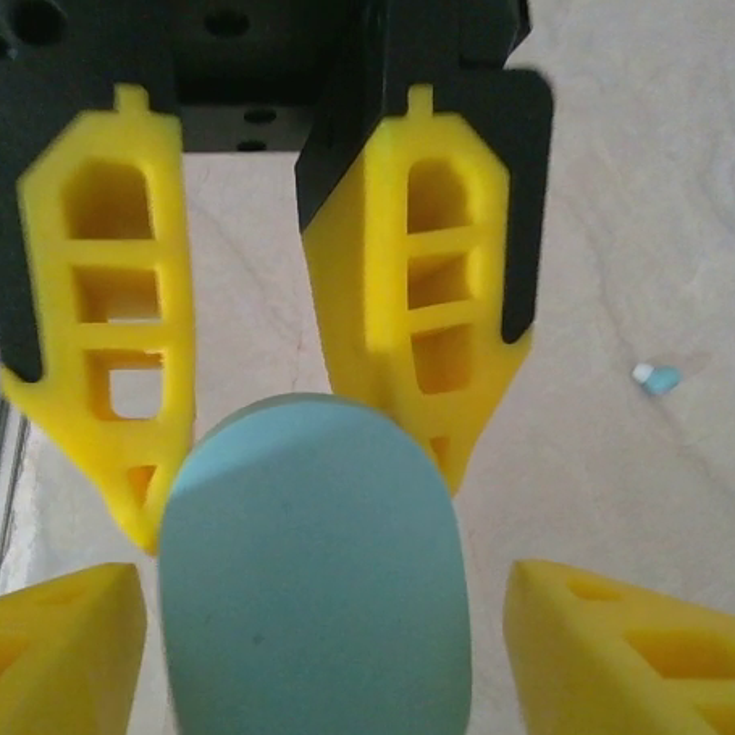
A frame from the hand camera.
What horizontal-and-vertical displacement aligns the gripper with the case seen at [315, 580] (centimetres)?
0.1 cm left and 1.3 cm up
